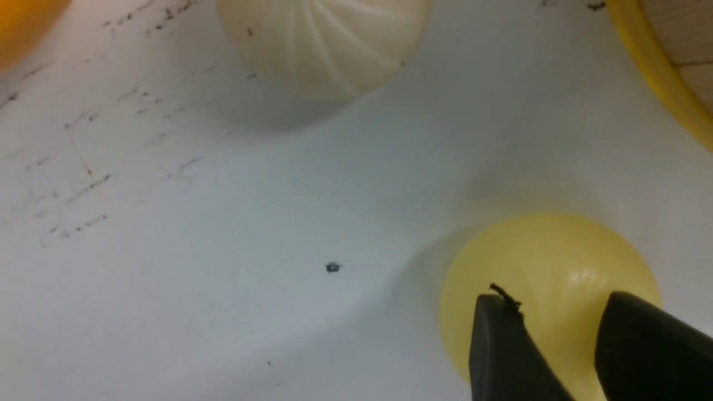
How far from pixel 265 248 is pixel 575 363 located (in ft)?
0.298

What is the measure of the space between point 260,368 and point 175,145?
0.076 metres

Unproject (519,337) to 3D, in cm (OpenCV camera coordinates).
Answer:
(3.1, 2.5, 9.6)

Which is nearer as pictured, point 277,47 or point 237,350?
point 277,47

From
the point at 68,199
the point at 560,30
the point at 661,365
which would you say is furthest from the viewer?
the point at 68,199

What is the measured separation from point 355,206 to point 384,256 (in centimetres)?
1.8

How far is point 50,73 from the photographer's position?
0.488 ft

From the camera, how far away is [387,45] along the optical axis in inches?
4.41

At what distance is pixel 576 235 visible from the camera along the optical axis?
5.05 inches

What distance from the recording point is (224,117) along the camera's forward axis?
0.484ft

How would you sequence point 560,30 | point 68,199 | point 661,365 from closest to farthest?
point 661,365 → point 560,30 → point 68,199

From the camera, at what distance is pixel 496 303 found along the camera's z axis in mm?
109

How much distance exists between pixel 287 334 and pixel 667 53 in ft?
0.432

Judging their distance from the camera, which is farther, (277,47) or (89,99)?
(89,99)

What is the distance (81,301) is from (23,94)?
2.61 inches

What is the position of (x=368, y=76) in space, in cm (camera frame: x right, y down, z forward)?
(0.2, -3.0, 11.6)

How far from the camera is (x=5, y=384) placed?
17.4 cm

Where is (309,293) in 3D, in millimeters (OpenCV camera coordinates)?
(-15, 27, 158)

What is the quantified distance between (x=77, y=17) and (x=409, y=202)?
10.9cm

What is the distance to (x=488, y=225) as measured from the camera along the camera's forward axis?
0.148 m

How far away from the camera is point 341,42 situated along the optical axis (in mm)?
106

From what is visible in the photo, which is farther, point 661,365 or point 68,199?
point 68,199

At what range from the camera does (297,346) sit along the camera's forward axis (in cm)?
16.2
